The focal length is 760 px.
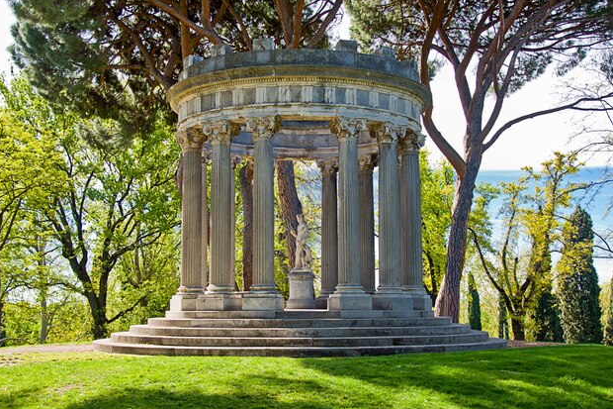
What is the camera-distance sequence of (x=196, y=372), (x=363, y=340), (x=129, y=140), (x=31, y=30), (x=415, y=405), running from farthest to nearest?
(x=129, y=140), (x=31, y=30), (x=363, y=340), (x=196, y=372), (x=415, y=405)

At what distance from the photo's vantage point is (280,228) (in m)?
50.2

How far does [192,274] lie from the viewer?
2559 cm

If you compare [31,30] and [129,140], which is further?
[129,140]

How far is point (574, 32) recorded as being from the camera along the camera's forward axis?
34.4 m

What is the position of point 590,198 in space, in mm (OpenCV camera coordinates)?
(10551, -220, 28109)

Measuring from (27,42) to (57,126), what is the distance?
13.2 m

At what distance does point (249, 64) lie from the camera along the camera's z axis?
24109mm

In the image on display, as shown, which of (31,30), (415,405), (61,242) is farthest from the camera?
(61,242)

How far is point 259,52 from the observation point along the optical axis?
24078 mm

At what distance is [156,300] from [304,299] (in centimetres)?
1840

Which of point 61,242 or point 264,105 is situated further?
point 61,242

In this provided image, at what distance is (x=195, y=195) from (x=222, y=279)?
3.40m

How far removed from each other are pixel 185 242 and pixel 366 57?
862 cm

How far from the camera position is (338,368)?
16.8 meters

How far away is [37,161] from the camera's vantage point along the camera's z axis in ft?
124

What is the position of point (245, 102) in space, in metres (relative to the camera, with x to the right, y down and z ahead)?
(-1.95, -3.26, 24.27)

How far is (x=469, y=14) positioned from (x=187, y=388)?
26471 millimetres

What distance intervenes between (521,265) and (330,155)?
26717 mm

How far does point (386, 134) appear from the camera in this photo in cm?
2495

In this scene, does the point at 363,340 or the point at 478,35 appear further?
the point at 478,35

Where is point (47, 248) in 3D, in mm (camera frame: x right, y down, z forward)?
(-17305, 2912, 50688)

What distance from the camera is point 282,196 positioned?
33094 millimetres
